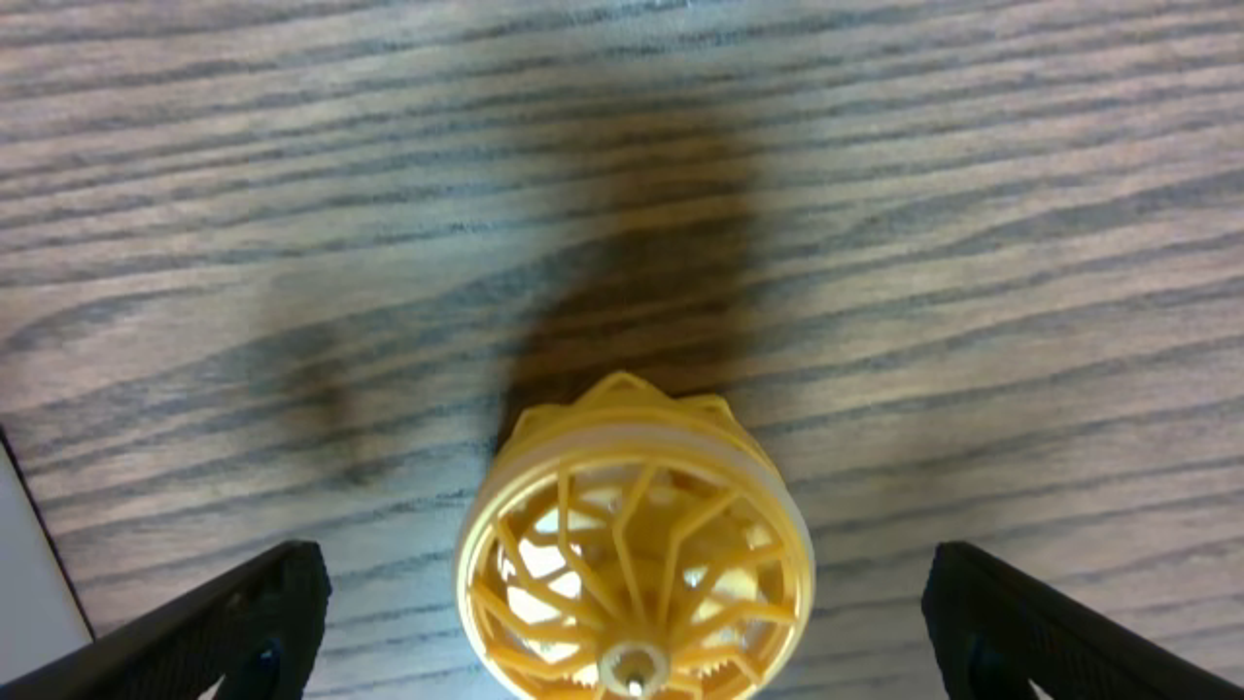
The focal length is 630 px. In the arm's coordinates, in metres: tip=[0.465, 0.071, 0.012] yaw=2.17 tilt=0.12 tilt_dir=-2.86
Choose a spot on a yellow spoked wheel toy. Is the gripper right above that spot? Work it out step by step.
Yellow spoked wheel toy: pixel (632, 564)
Where the gripper would land: (615, 579)
Gap right in the image ~ 0.002 m
Gap up in the image ~ 0.011 m
Image right, in the arm's axes = (cos(yaw), sin(yaw)) = (cos(2.17), sin(2.17)) = (-0.564, 0.826)
Image up, in the arm's axes = (-sin(yaw), cos(yaw)) = (-0.826, -0.564)
Move = gap right * image right + gap up * image up = 0.002 * (-0.564, 0.826) + 0.011 * (-0.826, -0.564) = (-0.010, -0.005) m
Goal = tip + move = (0.465, 0.071) + (-0.010, -0.005) = (0.455, 0.066) m
Length of the move = sqrt((-0.010)**2 + (-0.005)**2) = 0.011 m
Lined up (within 0.02 m)? 0.011 < 0.02, so yes
